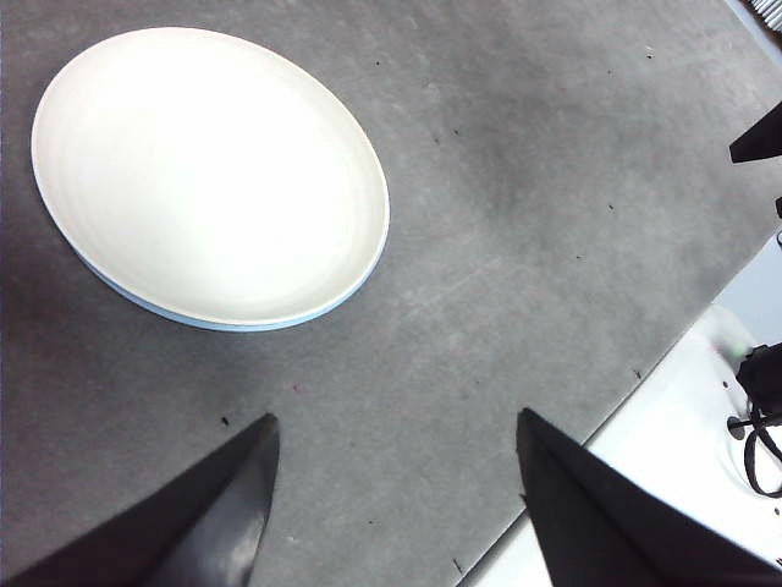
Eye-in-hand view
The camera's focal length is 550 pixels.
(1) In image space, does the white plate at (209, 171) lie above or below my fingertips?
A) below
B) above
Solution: B) above
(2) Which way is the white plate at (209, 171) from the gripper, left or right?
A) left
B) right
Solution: A) left
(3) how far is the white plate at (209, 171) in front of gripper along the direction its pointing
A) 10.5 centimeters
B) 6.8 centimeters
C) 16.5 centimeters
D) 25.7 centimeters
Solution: D) 25.7 centimeters
